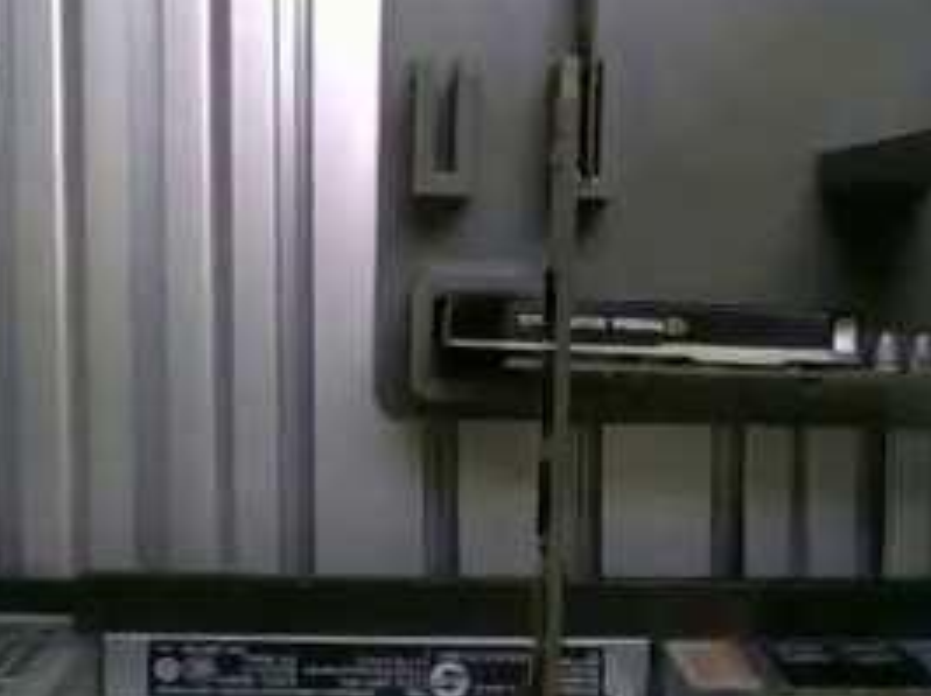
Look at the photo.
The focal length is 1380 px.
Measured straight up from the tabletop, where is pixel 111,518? 0.0 cm
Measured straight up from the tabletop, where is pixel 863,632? 1.7 cm
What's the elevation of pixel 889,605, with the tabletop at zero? 1.7 cm
